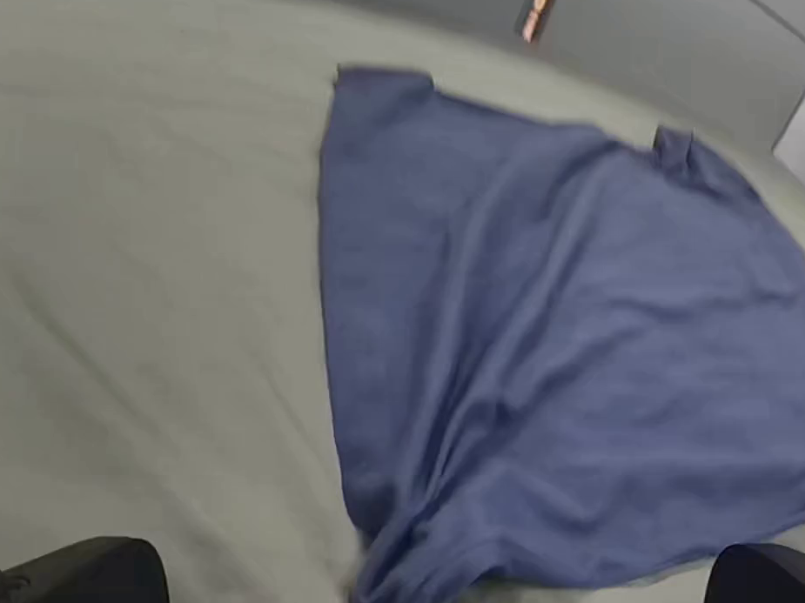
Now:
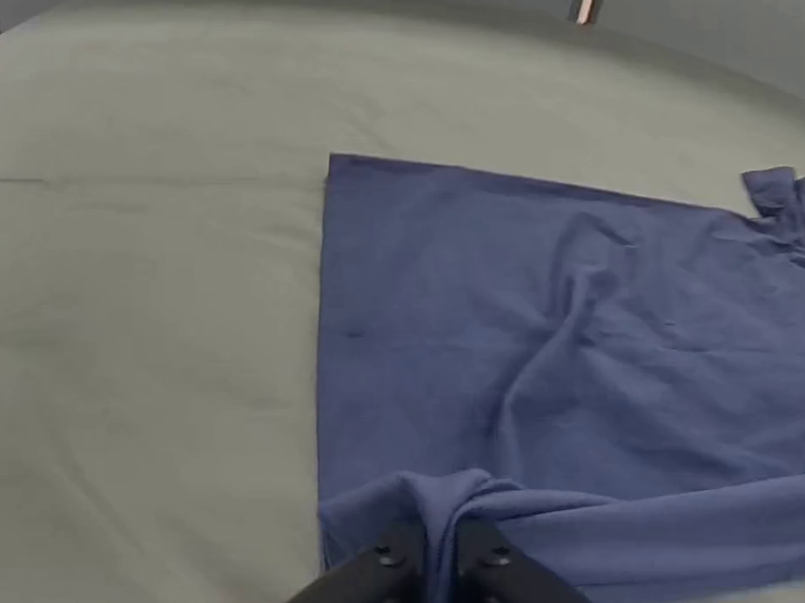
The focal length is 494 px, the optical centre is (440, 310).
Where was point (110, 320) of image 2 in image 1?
[98, 205]
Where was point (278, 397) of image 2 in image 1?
[272, 278]
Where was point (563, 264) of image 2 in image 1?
[524, 208]
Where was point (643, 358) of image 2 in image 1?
[598, 287]
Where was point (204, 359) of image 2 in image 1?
[197, 243]
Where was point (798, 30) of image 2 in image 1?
[729, 65]
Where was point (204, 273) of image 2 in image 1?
[196, 176]
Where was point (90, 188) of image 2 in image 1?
[76, 101]
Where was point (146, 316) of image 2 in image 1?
[137, 204]
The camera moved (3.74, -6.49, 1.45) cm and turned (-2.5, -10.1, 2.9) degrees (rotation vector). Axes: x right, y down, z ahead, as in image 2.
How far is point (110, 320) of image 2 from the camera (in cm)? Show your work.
Same point in image 1: (98, 205)
Lens distortion: too large to triangulate
Depth ≈ 23.7 cm
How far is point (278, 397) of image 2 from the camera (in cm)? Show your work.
Same point in image 1: (272, 278)
Lens distortion: small
With the camera's turn undone = (272, 278) rotated by (2.5, 10.1, -2.9) degrees = (362, 264)
Shift in y = 264 − 397 = -133 px
Pixels from centre = 264 − 310 = -46 px
Depth = (focal length × move down − pixels from centre × move ahead) ÷ shift = (494 × (-6.49) − (-46) × 1.45) ÷ (-133) = (-3206.06 − (-66.7)) ÷ (-133) = -3139.36 ÷ (-133) = 23.6 cm
